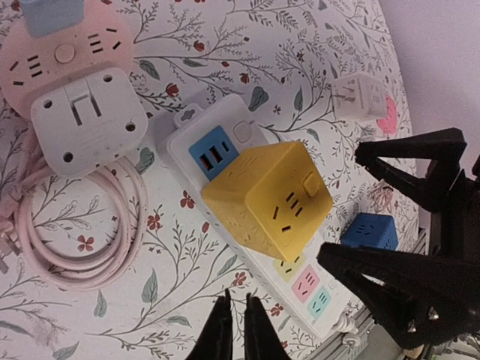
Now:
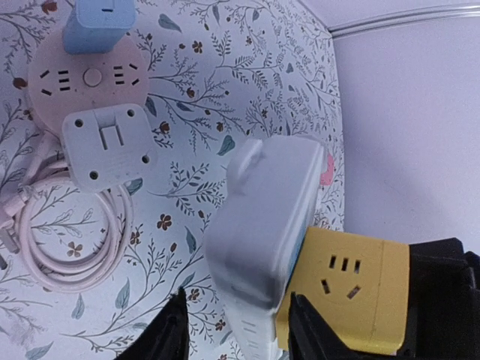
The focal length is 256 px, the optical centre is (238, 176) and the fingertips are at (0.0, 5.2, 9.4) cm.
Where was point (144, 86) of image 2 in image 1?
[127, 47]
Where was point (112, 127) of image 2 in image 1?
[85, 98]
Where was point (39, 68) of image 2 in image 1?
[8, 62]
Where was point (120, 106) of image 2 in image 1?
[95, 74]
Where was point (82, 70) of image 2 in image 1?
[52, 50]
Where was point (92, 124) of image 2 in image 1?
[62, 102]
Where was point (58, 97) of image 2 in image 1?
[31, 84]
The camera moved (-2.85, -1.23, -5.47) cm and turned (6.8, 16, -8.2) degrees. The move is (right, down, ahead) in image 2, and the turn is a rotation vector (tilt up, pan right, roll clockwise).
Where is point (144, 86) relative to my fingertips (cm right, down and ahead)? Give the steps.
Match in image 1: (127, 47)
Lens distortion: large, but it has little effect on this depth
Corrected for the turn = (127, 47) rotated by (-6.8, -16, 8.2) degrees = (60, 44)
Shift in x = 60 - 144 = -84 px
Pixels from centre = 60 - 238 = -178 px
Depth = (focal length * move right - pixels from centre * move ahead) / shift = (256 * (-2.85) - (-178) * (-5.47)) / (-84) = (-729.6 - 973.66) / (-84) = -1703.26 / (-84) = 20.3 cm
Right of the camera ≈ -8.1 cm
Down from the camera ≈ -7.8 cm
Offset = (right, down, depth) - fingertips = (-8.1, -7.8, 20.3) - (0.0, 5.2, 9.4) = (-8.1, -13.0, 10.9) cm
Between the fingers? no
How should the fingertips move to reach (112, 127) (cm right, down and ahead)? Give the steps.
Match in image 1: (85, 98)
Lens distortion: too large to triangulate
Estimated depth ≈ 15.8 cm
Right of the camera ≈ -8.6 cm
Down from the camera ≈ -3.4 cm
Offset = (right, down, depth) - fingertips = (-8.6, -3.4, 15.8) - (0.0, 5.2, 9.4) = (-8.6, -8.6, 6.4) cm
Between the fingers? no
